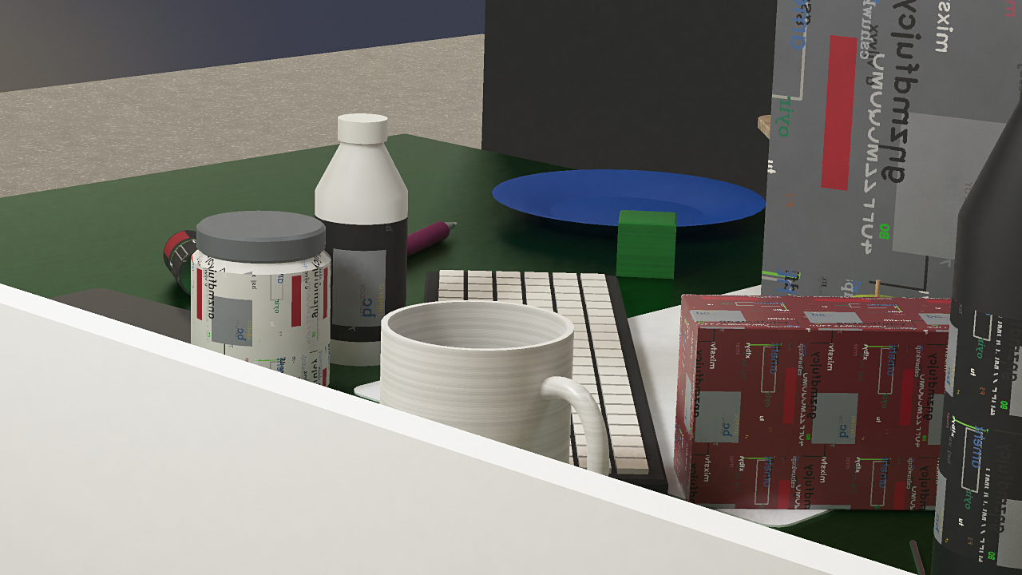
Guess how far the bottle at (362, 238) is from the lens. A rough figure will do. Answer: approx. 1.5 m
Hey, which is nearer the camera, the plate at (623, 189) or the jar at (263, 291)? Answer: the jar
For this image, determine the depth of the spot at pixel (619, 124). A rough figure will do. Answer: approx. 2.2 m
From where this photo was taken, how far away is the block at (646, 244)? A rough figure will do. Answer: approx. 1.7 m
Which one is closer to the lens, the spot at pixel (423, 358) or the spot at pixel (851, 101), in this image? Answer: the spot at pixel (423, 358)
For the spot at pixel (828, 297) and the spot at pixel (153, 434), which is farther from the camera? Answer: the spot at pixel (828, 297)
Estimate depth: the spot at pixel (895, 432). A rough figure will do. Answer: approx. 1.2 m
